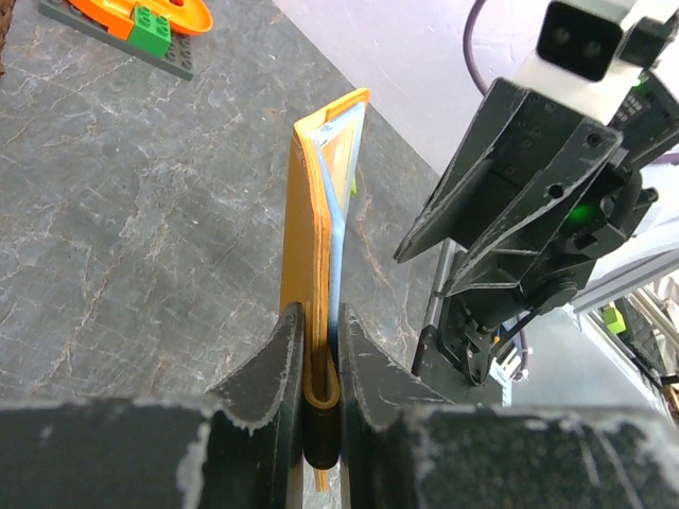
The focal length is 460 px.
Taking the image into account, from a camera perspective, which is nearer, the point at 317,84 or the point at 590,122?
the point at 590,122

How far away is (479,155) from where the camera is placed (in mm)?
258

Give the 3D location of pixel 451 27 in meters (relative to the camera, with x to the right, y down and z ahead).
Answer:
(0.163, -0.332, 0.669)

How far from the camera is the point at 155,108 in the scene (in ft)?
1.244

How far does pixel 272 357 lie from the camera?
0.096m

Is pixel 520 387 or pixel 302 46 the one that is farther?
pixel 302 46

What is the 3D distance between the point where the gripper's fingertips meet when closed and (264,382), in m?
0.066

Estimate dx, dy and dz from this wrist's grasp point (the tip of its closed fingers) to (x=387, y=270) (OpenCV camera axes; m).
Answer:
(0.056, -0.002, 0.333)

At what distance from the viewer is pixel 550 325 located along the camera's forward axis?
2.302 feet

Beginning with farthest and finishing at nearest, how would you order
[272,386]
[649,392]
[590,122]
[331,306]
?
[649,392]
[590,122]
[331,306]
[272,386]

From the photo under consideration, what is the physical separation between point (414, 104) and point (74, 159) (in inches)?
21.92

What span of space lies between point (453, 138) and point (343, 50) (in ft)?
0.738

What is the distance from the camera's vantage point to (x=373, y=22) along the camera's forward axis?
0.695 meters

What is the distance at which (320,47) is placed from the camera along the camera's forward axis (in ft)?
2.403

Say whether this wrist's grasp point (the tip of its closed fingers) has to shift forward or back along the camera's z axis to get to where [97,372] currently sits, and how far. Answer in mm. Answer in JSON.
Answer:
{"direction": "forward", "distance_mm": 87}

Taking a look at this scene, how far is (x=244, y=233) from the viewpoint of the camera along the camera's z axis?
369 mm

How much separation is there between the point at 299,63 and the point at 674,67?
500 mm

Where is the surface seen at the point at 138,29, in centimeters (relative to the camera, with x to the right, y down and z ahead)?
(-16.9, -19.0, 37.9)

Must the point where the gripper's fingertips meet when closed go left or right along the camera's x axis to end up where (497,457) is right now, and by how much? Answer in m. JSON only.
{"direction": "right", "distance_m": 0.016}

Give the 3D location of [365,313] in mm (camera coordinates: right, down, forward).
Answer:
(23, 53, 418)

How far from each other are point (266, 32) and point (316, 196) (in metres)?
0.572

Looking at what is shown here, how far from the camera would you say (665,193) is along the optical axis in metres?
0.373

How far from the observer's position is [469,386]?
46.2cm

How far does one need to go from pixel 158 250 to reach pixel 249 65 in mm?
313

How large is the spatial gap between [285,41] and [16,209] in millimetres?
479

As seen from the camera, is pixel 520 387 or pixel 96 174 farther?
pixel 520 387

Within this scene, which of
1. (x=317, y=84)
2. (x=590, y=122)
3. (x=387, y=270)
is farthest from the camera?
(x=317, y=84)
